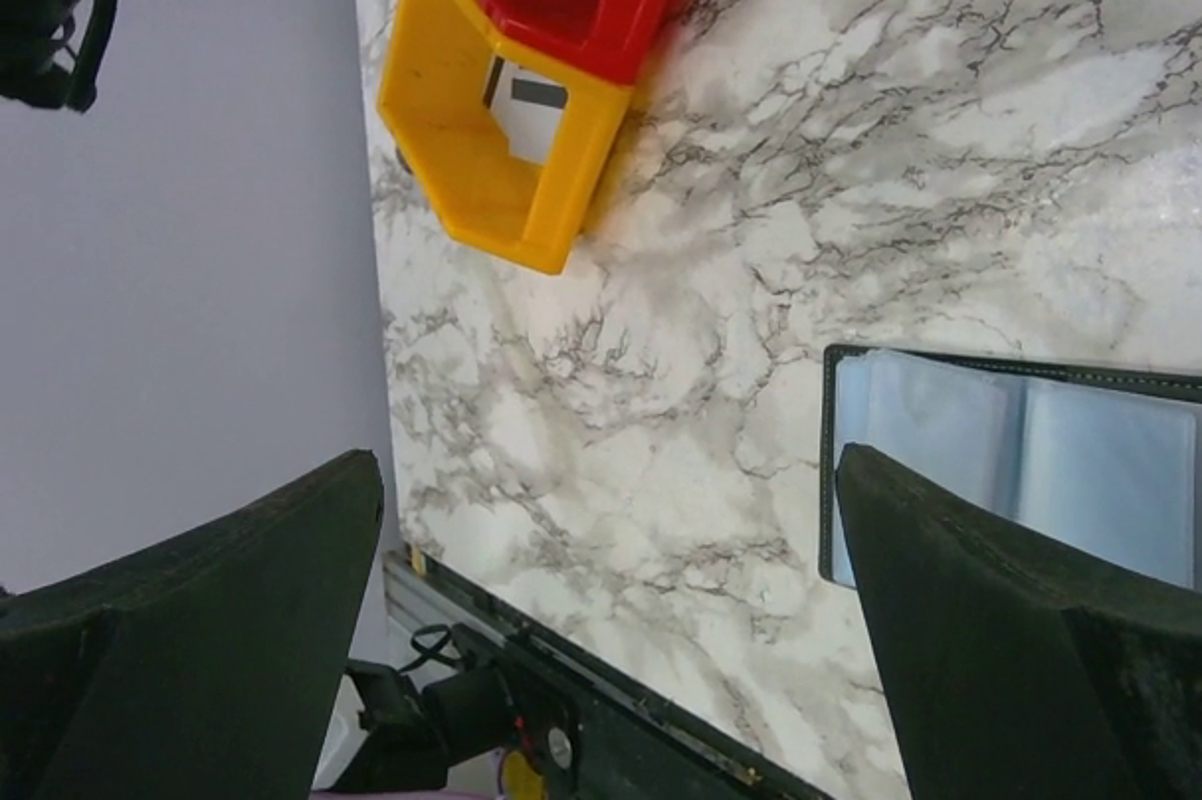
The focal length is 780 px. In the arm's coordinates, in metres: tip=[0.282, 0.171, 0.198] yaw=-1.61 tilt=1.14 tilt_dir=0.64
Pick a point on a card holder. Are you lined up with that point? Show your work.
Card holder: pixel (1177, 387)
Where the gripper would land if it went straight down: (1055, 390)
Offset right in the image ≈ 0.033 m
Offset up in the image ≈ 0.003 m
Image right, in the arm's axes = (cos(yaw), sin(yaw)) = (cos(-1.61), sin(-1.61)) = (-0.039, -0.999)
Image up, in the arm's axes = (-sin(yaw), cos(yaw)) = (0.999, -0.039)
Move = offset right × image right + offset up × image up = 0.033 × (-0.039, -0.999) + 0.003 × (0.999, -0.039) = (0.002, -0.033) m
New position = tip + move = (0.282, 0.171) + (0.002, -0.033) = (0.284, 0.138) m
Length of the move = √(0.002² + (-0.033)²) = 0.033 m
Lined up (within 0.02 m)? 0.033 ≥ 0.02, so no
